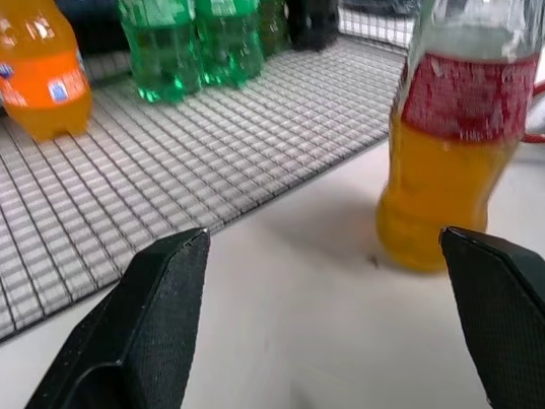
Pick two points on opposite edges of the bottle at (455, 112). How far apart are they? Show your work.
Physical span ≈ 5.3 cm
Edge pixels: (395, 98), (524, 128)
Span in pixels = √((524 − 395)² + (128 − 98)²) = 132 px
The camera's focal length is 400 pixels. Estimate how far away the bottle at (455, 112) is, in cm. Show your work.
Depth = focal length × physical span / span in pixels = 400 × 5.3 / 132 = 16.1 cm
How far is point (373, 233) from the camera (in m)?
0.227
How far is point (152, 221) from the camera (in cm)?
23.8
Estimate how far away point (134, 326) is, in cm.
6.1
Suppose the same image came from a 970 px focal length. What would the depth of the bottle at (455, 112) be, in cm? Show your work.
Depth = focal length × physical span / span in pixels = 970 × 5.3 / 132 = 38.9 cm
